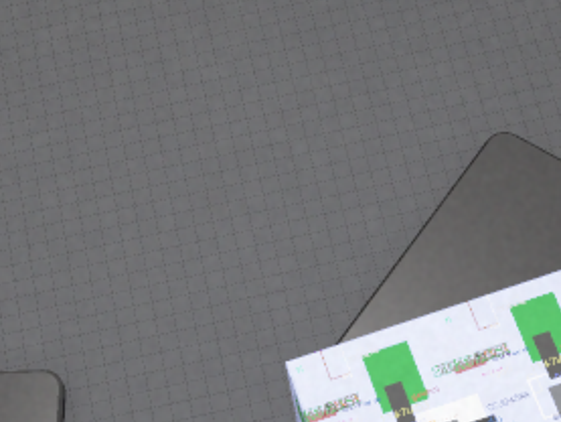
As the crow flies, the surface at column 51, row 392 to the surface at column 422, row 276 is 0.173 m.
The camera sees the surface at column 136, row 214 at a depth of 0.946 m.
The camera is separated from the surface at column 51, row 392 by 0.896 m.
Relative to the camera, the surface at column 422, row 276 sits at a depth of 0.908 m.
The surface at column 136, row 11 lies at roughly 1.003 m from the camera.
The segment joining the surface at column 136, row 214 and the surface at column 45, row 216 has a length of 0.043 m.
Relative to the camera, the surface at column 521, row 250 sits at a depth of 0.910 m.
